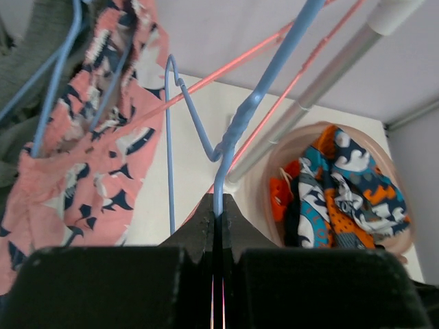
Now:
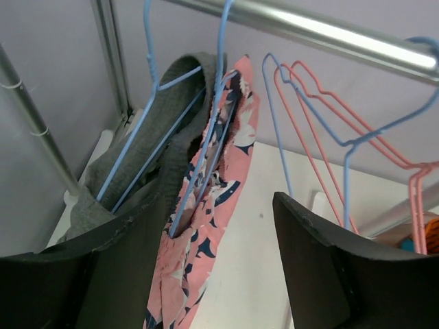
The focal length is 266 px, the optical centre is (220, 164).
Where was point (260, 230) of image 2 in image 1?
[182, 158]
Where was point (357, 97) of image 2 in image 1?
[260, 14]
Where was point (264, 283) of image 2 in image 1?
[190, 205]
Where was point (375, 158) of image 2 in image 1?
[283, 80]
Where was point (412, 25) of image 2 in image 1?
out of view
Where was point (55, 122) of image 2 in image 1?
out of view
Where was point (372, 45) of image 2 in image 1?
out of view
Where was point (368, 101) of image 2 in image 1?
[271, 18]
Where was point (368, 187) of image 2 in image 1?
[279, 108]
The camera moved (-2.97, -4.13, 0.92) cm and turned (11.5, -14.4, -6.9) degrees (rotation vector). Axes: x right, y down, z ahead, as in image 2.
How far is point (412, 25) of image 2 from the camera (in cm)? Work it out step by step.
Same point in image 1: out of view, so can't triangulate
Estimated depth ≈ 41.6 cm
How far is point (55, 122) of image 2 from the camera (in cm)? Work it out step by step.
Same point in image 1: out of view, so can't triangulate
Estimated depth ≈ 46.8 cm
